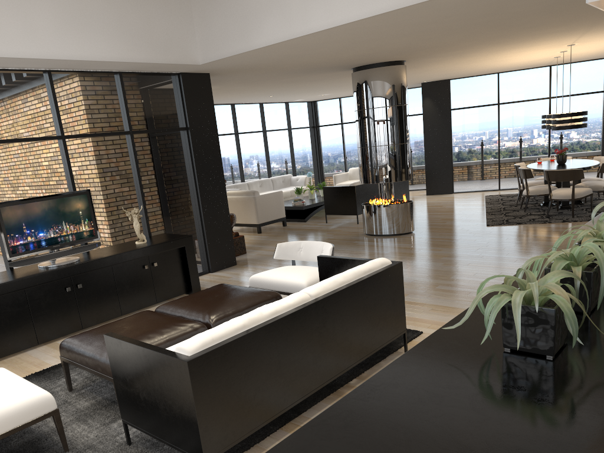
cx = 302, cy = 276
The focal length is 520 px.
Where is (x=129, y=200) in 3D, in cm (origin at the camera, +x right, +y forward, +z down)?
(-217, 655, -95)

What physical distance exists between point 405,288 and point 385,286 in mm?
2084

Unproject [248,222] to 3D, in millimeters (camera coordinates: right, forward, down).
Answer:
(-1076, 10499, -1083)

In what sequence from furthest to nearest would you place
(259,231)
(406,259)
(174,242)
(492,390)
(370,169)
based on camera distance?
(259,231), (370,169), (406,259), (174,242), (492,390)

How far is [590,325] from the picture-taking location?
1.63m

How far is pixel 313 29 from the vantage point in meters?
5.19

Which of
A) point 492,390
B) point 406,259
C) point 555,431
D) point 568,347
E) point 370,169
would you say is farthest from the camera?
point 370,169

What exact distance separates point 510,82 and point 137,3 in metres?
9.35

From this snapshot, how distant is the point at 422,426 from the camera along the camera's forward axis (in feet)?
3.88

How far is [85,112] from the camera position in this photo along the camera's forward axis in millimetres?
6038

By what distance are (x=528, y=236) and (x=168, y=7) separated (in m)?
5.70

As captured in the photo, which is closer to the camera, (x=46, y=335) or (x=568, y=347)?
(x=568, y=347)

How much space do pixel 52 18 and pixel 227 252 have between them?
3.67 meters

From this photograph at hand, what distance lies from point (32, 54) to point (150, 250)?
2.23 metres

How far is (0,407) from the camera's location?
2980 mm

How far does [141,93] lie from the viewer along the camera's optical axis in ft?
21.5

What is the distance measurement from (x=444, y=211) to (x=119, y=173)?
6660 millimetres

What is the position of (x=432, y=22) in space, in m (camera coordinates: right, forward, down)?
(1.34, 5.35, -2.61)

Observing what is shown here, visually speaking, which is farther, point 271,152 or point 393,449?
point 271,152

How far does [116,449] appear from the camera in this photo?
3.20 m

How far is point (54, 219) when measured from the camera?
5.40 m

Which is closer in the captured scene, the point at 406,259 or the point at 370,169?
the point at 406,259

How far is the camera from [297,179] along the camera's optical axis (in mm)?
13810
